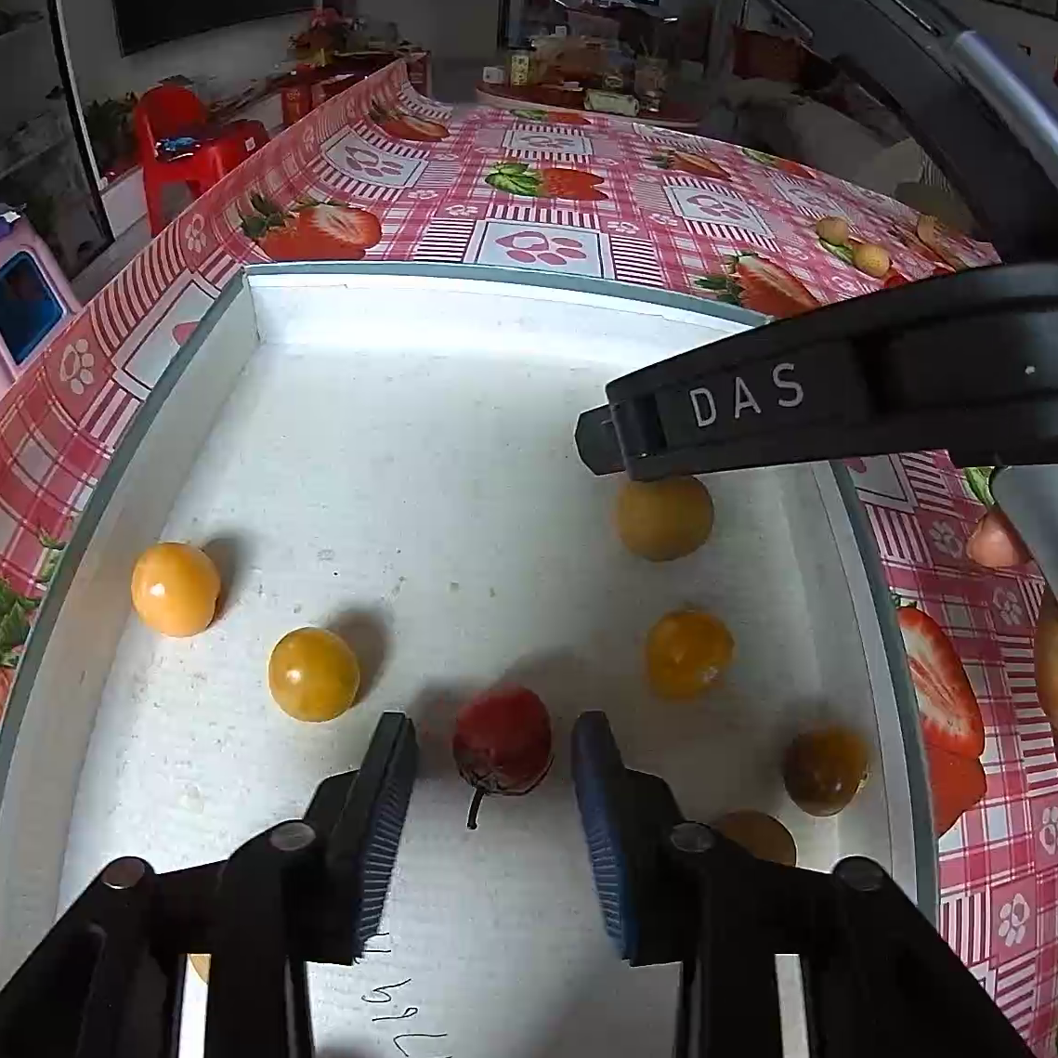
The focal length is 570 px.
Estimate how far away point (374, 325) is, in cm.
20.3
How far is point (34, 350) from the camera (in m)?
0.89
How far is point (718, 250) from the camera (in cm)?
28.8
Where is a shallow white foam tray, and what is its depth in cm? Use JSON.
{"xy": [266, 319], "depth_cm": 20.0}
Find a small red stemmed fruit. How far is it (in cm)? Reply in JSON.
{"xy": [502, 741], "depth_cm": 11.9}
